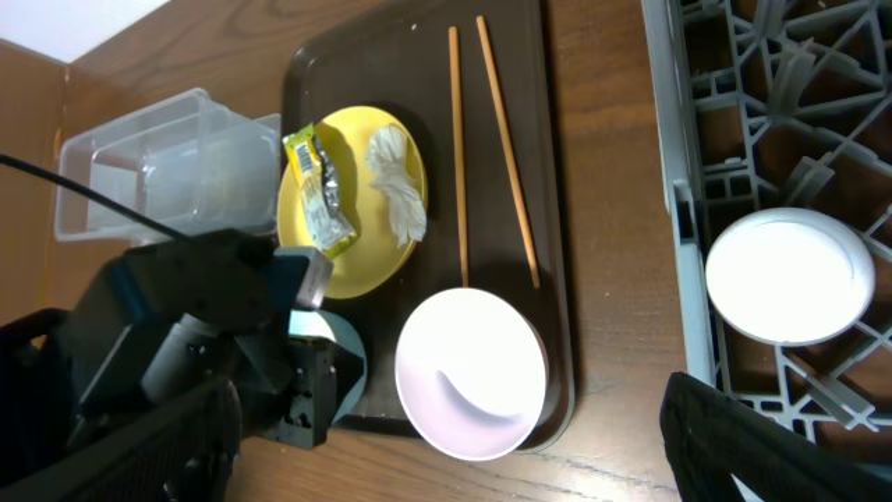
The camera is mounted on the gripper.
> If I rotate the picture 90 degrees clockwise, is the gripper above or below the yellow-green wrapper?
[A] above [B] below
[B] below
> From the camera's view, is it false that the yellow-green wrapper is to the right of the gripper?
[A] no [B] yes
[B] yes
